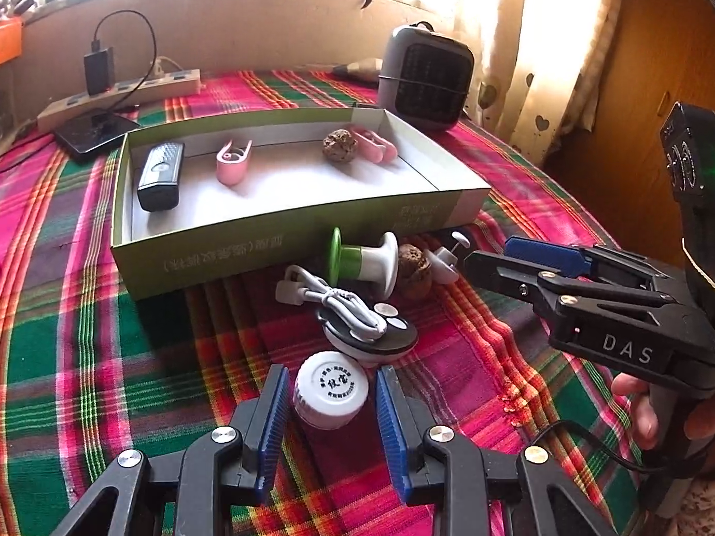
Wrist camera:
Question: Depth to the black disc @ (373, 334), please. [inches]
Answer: The camera is 4.6 inches from the black disc @ (373, 334).

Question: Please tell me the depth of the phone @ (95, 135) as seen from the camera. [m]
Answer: Around 0.234 metres.

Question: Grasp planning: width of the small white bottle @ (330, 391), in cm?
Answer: Somewhere near 2.6 centimetres.

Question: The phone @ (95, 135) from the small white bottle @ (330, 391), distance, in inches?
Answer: Close to 13.3 inches.

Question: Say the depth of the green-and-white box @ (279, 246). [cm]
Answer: I'd estimate 15.7 centimetres.

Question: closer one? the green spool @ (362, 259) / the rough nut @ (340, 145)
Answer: The green spool is closest.

